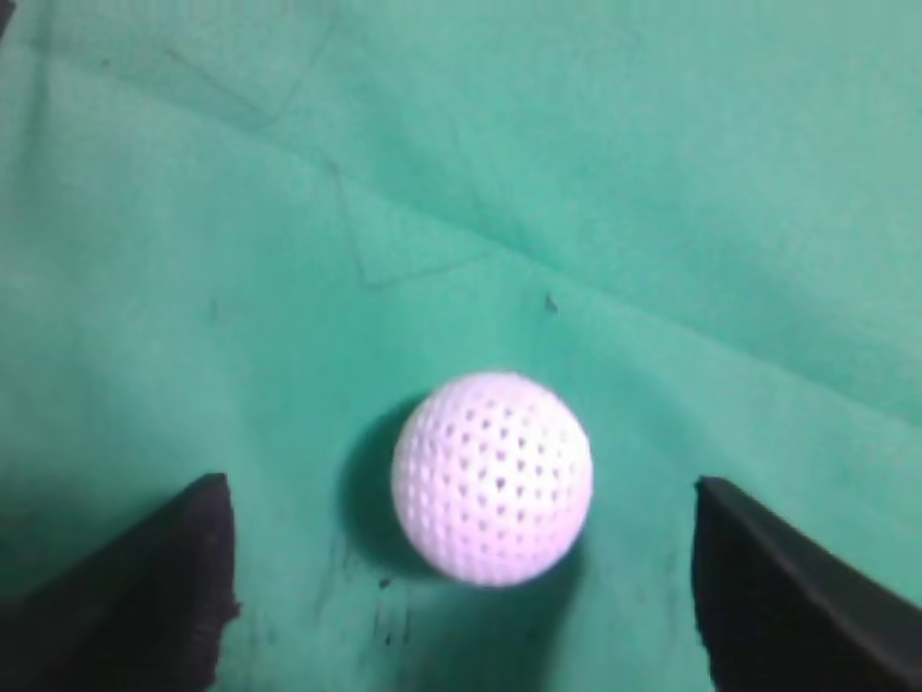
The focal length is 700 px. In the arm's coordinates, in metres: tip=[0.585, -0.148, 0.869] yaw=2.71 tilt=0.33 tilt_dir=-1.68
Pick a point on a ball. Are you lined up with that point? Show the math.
Ball: at (494, 477)
Spot straight below the gripper: (464, 441)
Gap right in the picture ~ 0.006 m
Gap up in the picture ~ -0.007 m
Picture right, in the arm's axes = (cos(yaw), sin(yaw)) = (cos(2.71), sin(2.71)) = (-0.908, 0.418)
Picture up, in the arm's axes = (-sin(yaw), cos(yaw)) = (-0.418, -0.908)
Move = gap right * picture right + gap up * picture up = 0.006 * (-0.908, 0.418) + (-0.007) * (-0.418, -0.908) = (-0.003, 0.009) m
Target = tip + move = (0.585, -0.148) + (-0.003, 0.009) = (0.582, -0.139) m
Length of the move = sqrt((-0.003)**2 + 0.009**2) = 0.009 m
Lined up (within 0.02 m)? 0.009 < 0.02, so yes
